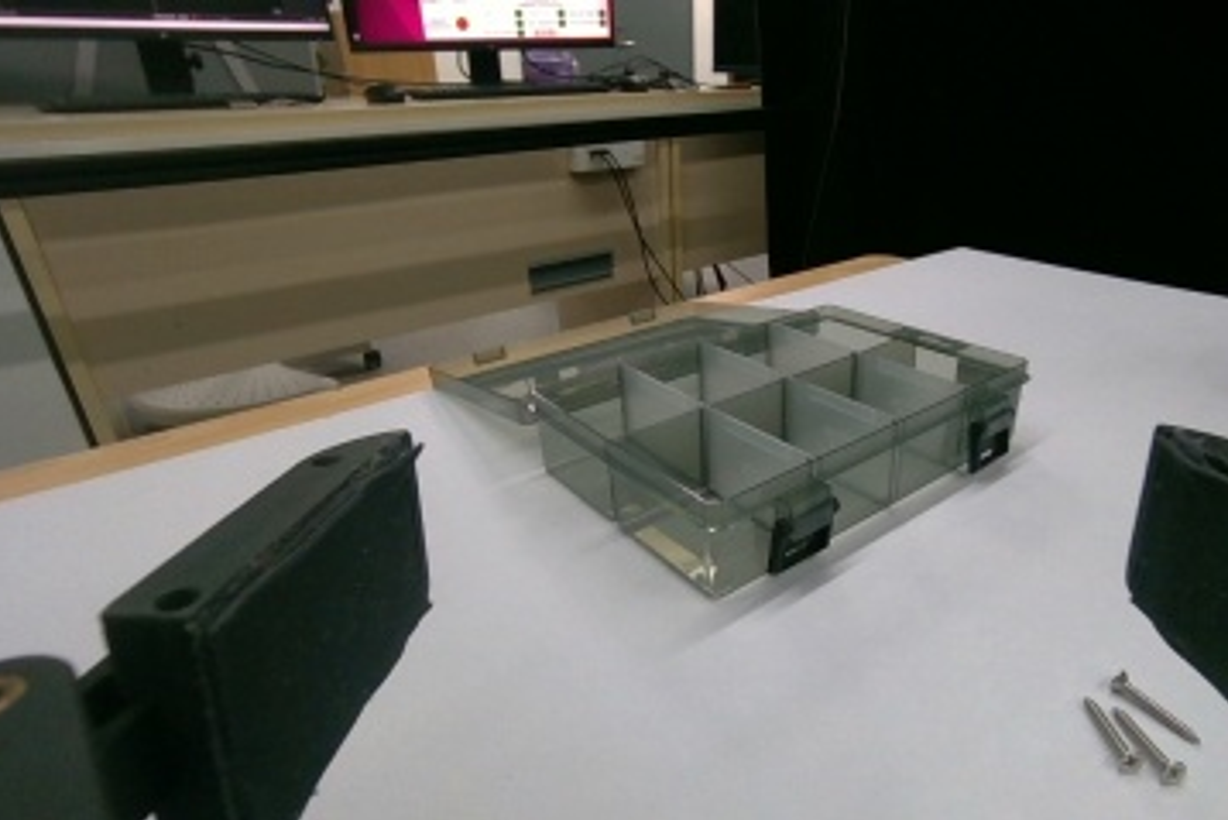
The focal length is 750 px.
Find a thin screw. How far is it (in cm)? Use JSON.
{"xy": [1174, 770], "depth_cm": 19.0}
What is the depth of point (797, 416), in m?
0.337
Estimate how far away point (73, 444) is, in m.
1.109
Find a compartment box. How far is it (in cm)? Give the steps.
Position in the image: (794, 385)
Opposite edges: (567, 483), (1028, 375)
Size in the image = sqrt((1028 - 567)^2 + (483 - 375)^2) = 473 px
Real size ≈ 21.4 cm
Depth = focal length * real size / size in the image = 750 * 21.4 / 473 = 33.9 cm
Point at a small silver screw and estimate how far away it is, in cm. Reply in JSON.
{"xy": [1126, 763], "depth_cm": 19.4}
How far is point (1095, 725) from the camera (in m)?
0.207
